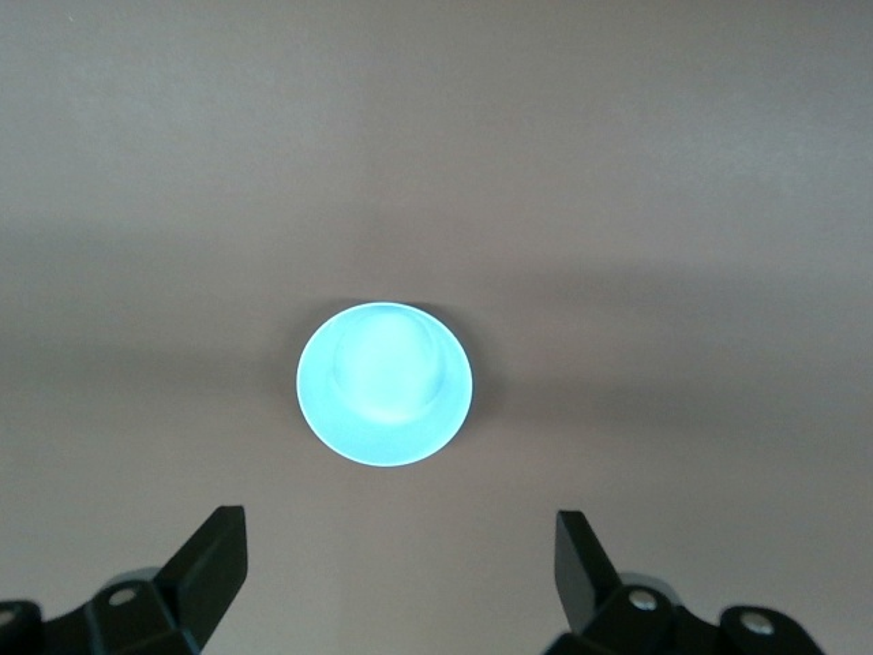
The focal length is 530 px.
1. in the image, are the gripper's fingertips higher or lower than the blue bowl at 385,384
lower
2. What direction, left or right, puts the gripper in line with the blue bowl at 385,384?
left
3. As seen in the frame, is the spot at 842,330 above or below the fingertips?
above
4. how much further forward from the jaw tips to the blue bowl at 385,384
around 241 millimeters
